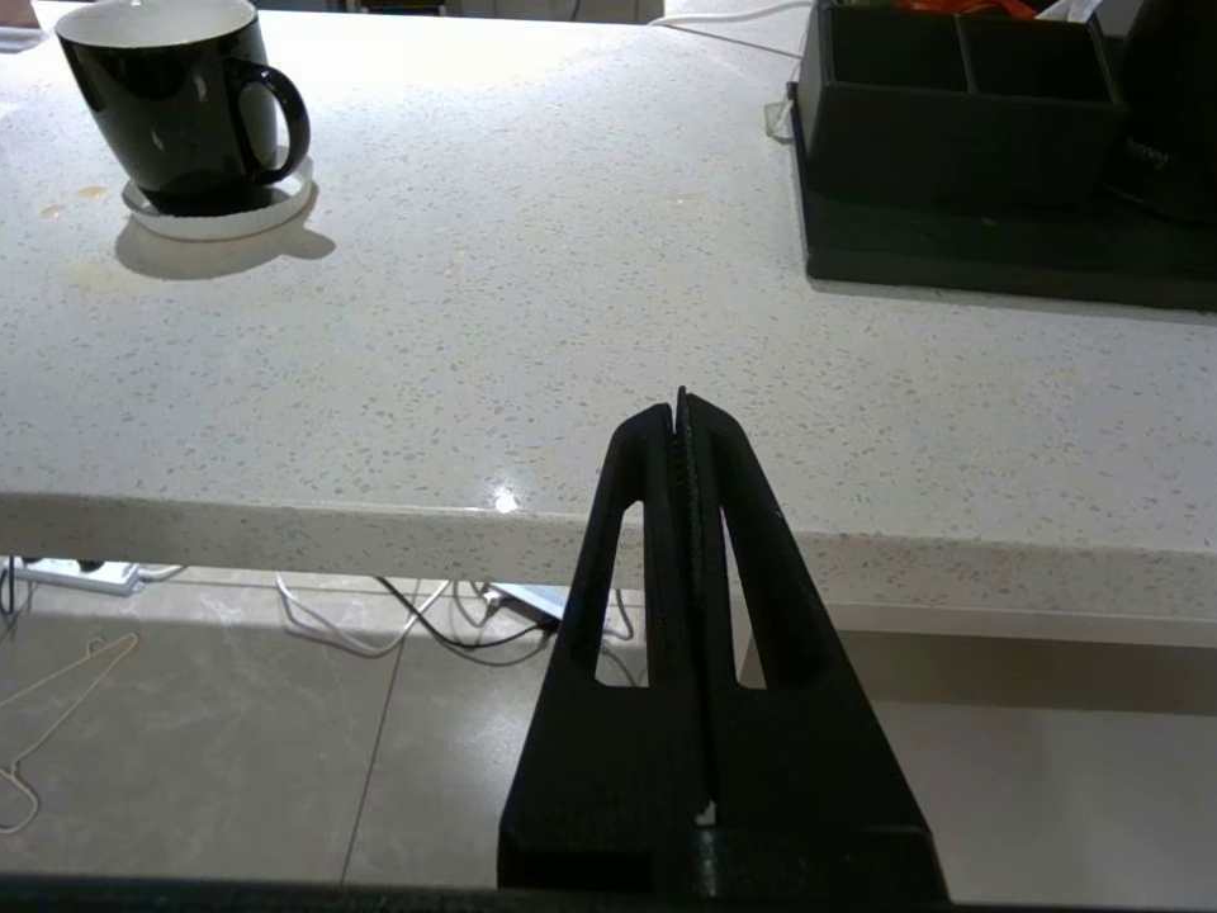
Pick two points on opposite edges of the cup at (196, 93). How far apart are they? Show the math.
Physical size: about 8.7 cm
Opposite edges: (107, 139), (267, 57)
Size in the image = sqrt((267 - 107)^2 + (139 - 57)^2) = 180 px
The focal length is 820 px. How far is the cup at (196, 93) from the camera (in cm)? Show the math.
Distance = focal length * physical size / size in the image = 820 * 8.7 / 180 = 39.6 cm
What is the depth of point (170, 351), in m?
0.330
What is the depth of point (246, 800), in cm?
106.9
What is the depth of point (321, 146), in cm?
47.5
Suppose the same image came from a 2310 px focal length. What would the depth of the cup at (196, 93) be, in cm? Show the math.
Distance = focal length * physical size / size in the image = 2310 * 8.7 / 180 = 111.7 cm
